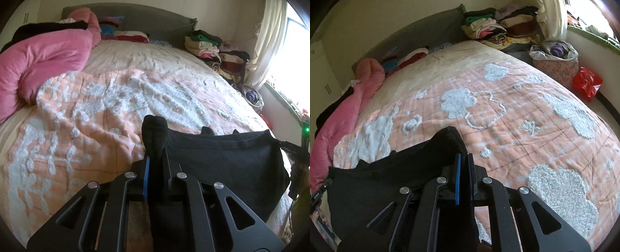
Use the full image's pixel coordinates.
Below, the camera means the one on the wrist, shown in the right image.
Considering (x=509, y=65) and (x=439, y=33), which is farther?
(x=439, y=33)

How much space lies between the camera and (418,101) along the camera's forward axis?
37.8 centimetres

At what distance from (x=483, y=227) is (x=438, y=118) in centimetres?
23.5

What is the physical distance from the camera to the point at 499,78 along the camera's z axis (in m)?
0.331

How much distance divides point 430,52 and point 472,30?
0.624 meters

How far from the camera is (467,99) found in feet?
0.965

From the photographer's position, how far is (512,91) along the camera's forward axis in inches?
10.54

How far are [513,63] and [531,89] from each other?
0.223 metres

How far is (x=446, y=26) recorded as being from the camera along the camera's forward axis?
1.155m

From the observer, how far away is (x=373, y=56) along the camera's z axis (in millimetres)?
1206

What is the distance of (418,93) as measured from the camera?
1.416ft

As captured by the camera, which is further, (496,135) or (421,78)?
(421,78)

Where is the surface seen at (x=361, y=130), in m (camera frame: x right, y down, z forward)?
(-0.452, 0.016, 0.379)

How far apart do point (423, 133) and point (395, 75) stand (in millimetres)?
1165

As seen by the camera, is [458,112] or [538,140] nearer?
[538,140]

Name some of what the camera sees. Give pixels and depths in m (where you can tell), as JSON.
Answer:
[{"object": "black garment", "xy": [387, 178]}, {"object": "fabric basket", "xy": [556, 64], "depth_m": 0.732}]

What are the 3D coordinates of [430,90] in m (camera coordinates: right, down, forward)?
(-0.122, -0.132, 0.410)

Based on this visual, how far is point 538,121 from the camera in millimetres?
186
